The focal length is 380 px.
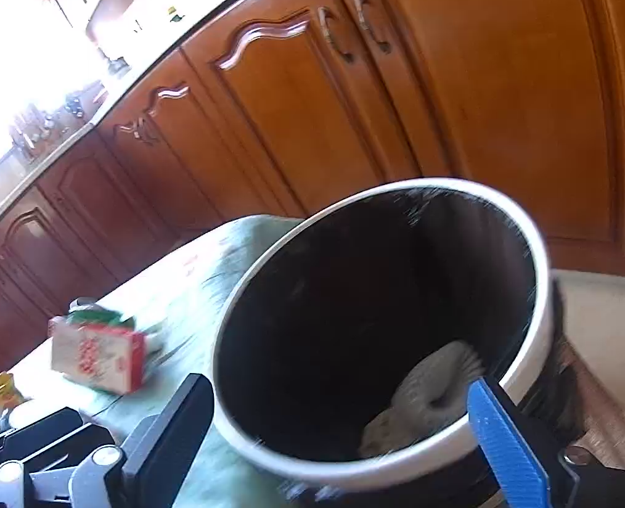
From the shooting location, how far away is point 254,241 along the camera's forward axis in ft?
1.29

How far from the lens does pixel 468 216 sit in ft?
0.76

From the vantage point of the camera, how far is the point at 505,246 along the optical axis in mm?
207

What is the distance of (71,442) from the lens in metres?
0.12

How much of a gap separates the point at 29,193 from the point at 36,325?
21.73 inches

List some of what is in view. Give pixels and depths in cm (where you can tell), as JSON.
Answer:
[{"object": "white bin", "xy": [540, 328], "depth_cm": 12.9}, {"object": "white foam net", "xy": [444, 377]}, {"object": "red-and-white carton", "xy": [98, 356], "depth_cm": 26.2}, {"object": "crumpled tissue", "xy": [386, 433]}]

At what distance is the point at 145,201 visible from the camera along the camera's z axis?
1629 millimetres

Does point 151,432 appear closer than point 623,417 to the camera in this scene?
Yes

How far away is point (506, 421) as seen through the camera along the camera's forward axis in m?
0.08

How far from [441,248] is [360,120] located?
486 millimetres

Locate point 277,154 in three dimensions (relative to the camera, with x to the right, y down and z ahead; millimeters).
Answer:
(-88, -242, 902)

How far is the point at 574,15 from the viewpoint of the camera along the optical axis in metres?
0.33

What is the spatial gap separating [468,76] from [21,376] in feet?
2.84

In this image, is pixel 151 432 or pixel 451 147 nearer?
pixel 151 432

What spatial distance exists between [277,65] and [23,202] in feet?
4.17

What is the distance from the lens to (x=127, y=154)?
1417 mm

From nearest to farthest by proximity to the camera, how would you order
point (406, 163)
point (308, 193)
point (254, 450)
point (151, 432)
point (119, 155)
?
1. point (151, 432)
2. point (254, 450)
3. point (406, 163)
4. point (308, 193)
5. point (119, 155)

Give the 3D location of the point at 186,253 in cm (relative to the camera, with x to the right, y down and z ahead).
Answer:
(-14.6, -0.2, 42.4)
